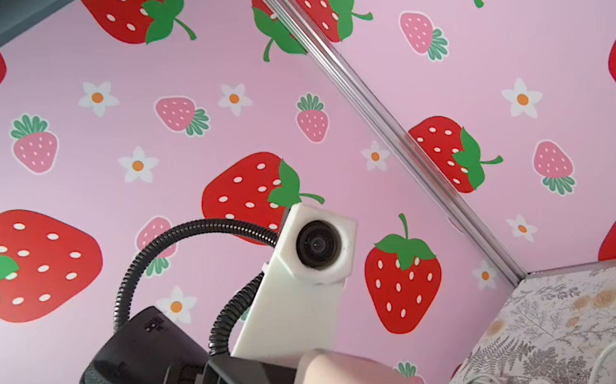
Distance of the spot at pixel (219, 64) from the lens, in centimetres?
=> 87
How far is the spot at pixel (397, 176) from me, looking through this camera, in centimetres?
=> 89
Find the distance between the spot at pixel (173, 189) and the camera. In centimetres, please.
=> 79
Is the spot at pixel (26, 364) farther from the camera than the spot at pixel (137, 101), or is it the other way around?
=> spot at pixel (137, 101)
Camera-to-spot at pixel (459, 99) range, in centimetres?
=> 72
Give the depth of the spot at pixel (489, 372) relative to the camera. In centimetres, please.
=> 65
